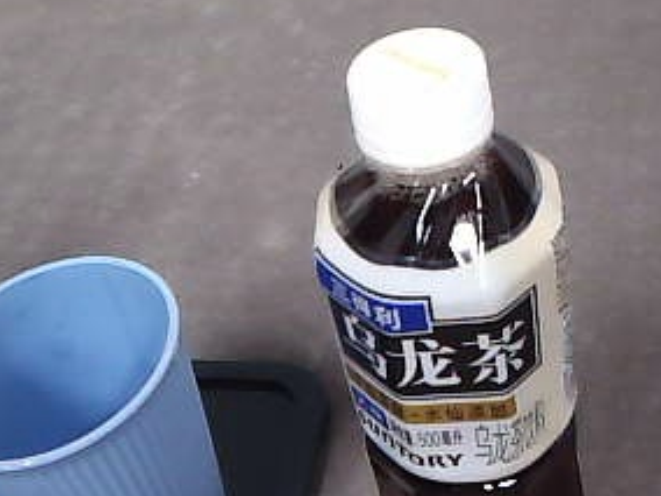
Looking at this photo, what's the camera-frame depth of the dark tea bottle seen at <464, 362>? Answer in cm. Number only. 23.8
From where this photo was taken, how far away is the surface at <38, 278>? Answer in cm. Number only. 34.6
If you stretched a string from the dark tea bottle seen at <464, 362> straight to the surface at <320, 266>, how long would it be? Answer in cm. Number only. 3.9
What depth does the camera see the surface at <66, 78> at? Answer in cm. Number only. 62.8
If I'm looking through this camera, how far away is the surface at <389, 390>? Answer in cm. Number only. 25.0
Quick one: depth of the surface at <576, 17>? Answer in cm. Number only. 57.2
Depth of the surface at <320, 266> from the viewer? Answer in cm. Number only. 24.1
